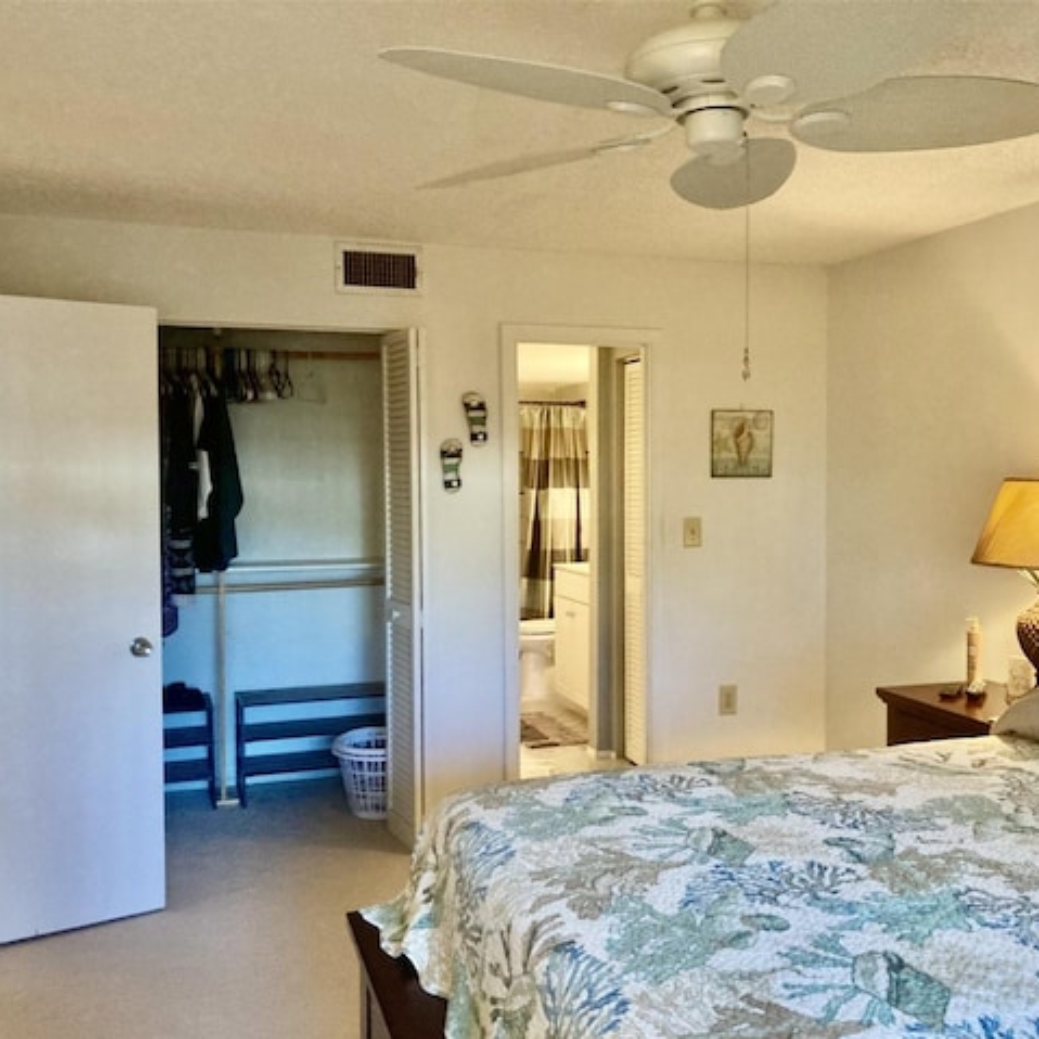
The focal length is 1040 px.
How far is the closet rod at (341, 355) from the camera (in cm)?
497.9
